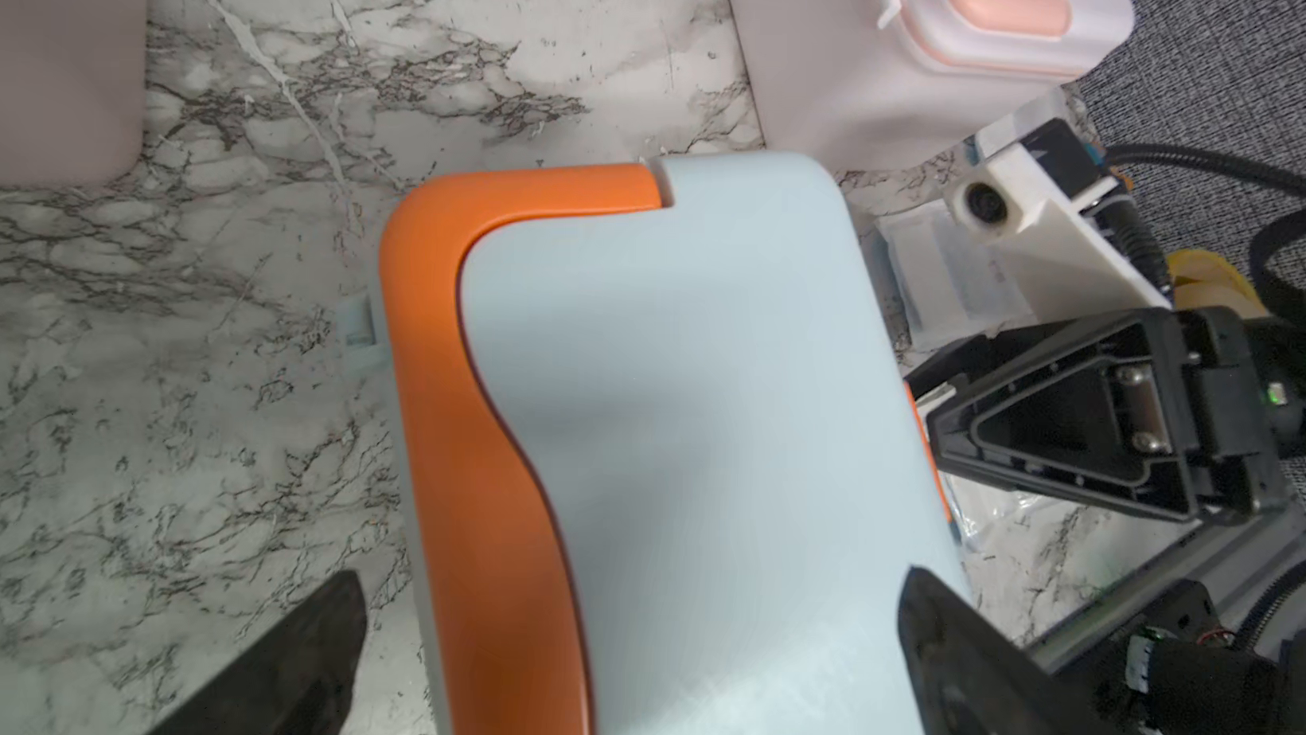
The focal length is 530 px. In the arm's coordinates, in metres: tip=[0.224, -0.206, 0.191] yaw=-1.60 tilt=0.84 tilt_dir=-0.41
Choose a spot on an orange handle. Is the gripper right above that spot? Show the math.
Orange handle: at (452, 386)
Going straight down, the gripper lands at: (557, 558)
Offset right in the image ≈ -0.028 m
Offset up in the image ≈ 0.037 m
Image right, in the arm's axes = (cos(yaw), sin(yaw)) = (cos(-1.60), sin(-1.60)) = (-0.029, -1.000)
Image up, in the arm's axes = (-sin(yaw), cos(yaw)) = (1.000, -0.029)
Move = offset right × image right + offset up × image up = -0.028 × (-0.029, -1.000) + 0.037 × (1.000, -0.029) = (0.038, 0.027) m
Goal = tip + move = (0.224, -0.206) + (0.038, 0.027) = (0.262, -0.179) m
Length of the move = √(0.038² + 0.027²) = 0.047 m
Lined up (within 0.02 m)? 0.047 ≥ 0.02, so no
